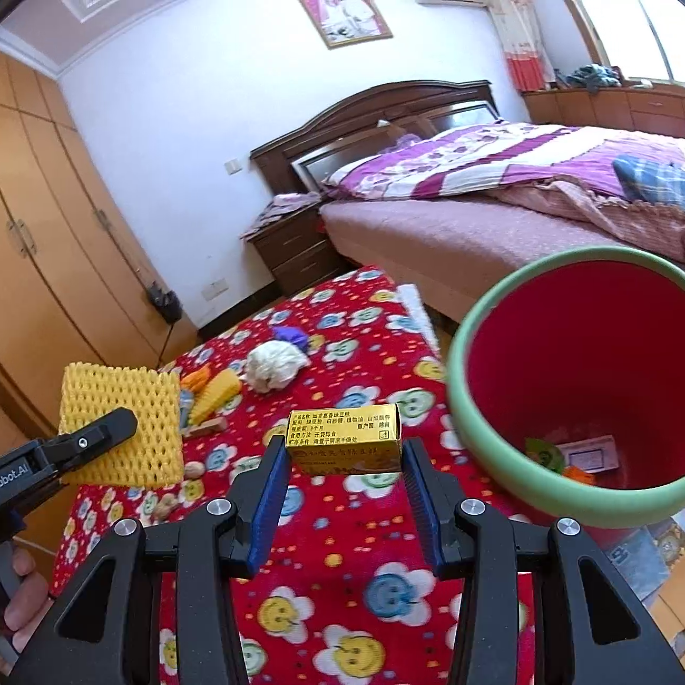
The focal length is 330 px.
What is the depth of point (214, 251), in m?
1.911
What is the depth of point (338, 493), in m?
0.209
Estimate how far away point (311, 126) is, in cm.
171.3
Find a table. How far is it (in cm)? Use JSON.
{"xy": [336, 538], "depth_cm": 18.2}
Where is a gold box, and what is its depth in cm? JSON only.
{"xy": [344, 440], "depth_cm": 10.6}
